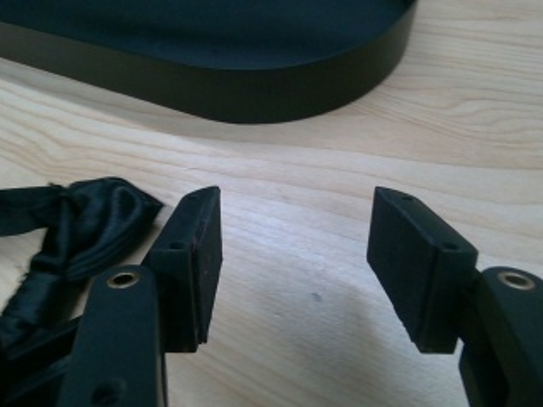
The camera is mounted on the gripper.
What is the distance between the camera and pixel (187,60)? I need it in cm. 19.4 centimeters
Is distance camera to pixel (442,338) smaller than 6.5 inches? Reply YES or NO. YES
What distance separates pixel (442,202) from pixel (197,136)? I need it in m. 0.106 meters
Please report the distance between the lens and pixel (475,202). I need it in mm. 138 millimeters
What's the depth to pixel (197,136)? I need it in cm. 16.7 centimeters
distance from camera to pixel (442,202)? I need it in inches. 5.5 inches
